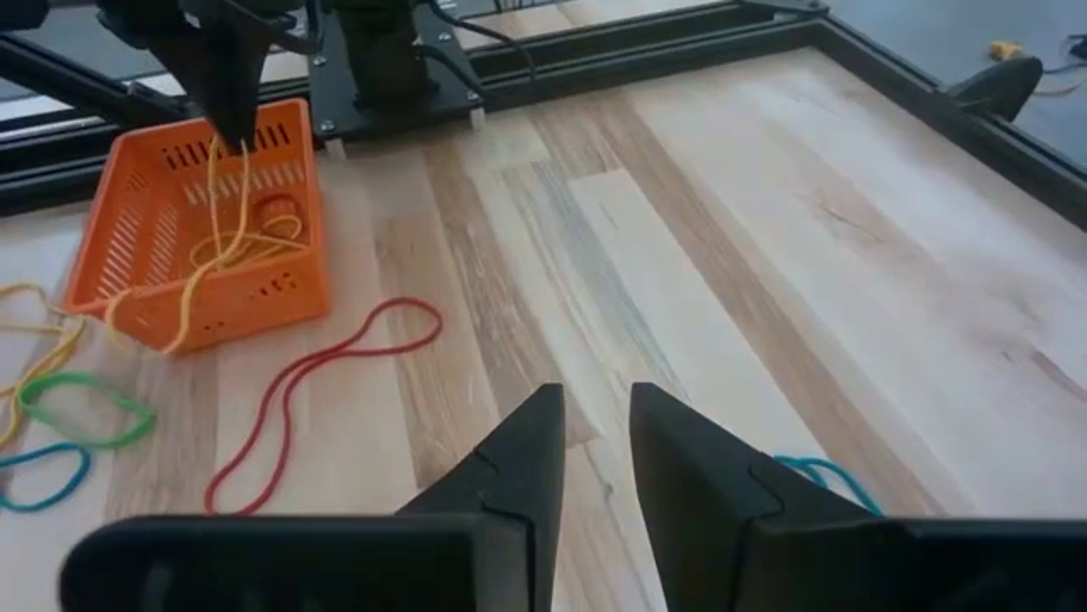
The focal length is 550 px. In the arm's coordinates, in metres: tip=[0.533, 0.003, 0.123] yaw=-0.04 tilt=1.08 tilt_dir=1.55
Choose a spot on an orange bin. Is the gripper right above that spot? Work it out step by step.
Orange bin: at (262, 294)
Going straight down, the gripper lands at: (585, 592)
Gap right in the image ≈ -0.154 m
Gap up in the image ≈ 0.126 m
Image right, in the arm's axes = (cos(yaw), sin(yaw)) = (cos(-0.04), sin(-0.04)) = (0.999, -0.040)
Image up, in the arm's axes = (-sin(yaw), cos(yaw)) = (0.040, 0.999)
Move = gap right · image right + gap up · image up = -0.154 · (0.999, -0.040) + 0.126 · (0.040, 0.999) = (-0.149, 0.132) m
Goal = tip + move = (0.533, 0.003) + (-0.149, 0.132) = (0.384, 0.135) m
Length of the move = √((-0.149)² + 0.132²) = 0.199 m
Lined up (within 0.02 m)? 0.199 ≥ 0.02, so no
